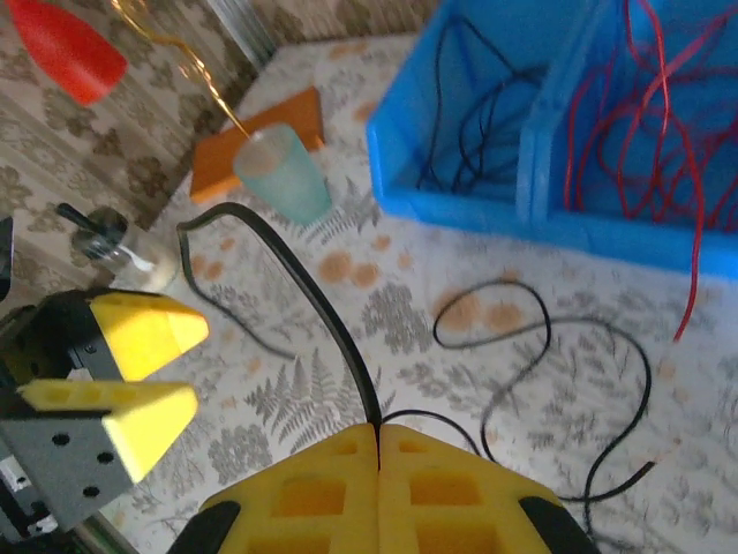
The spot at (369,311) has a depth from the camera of 43.6 cm.
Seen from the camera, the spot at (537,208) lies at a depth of 33.8 cm.
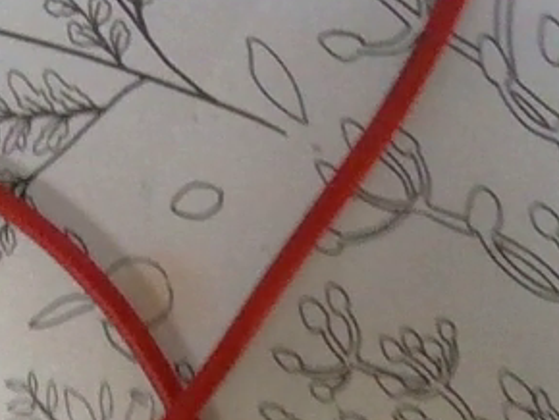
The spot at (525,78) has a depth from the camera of 9.1 cm.
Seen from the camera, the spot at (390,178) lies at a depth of 9.2 cm.
